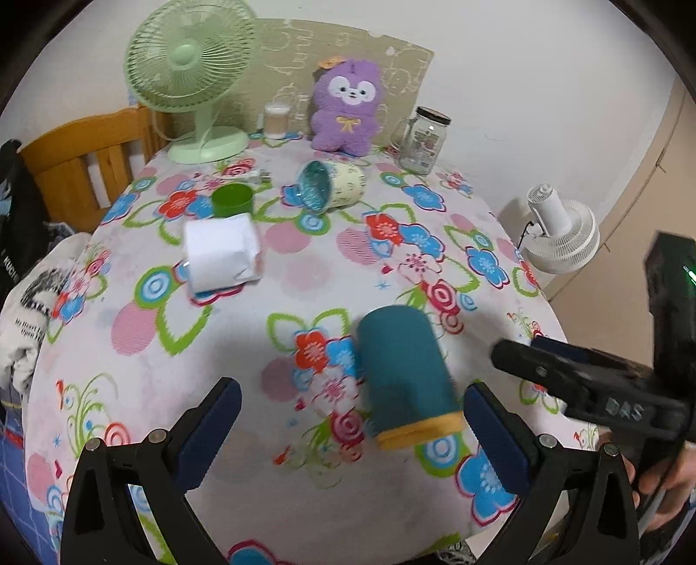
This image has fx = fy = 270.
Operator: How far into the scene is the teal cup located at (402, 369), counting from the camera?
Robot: 17.8 cm
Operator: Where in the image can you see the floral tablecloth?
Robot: (304, 269)
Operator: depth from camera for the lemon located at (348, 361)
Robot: no lemon in view
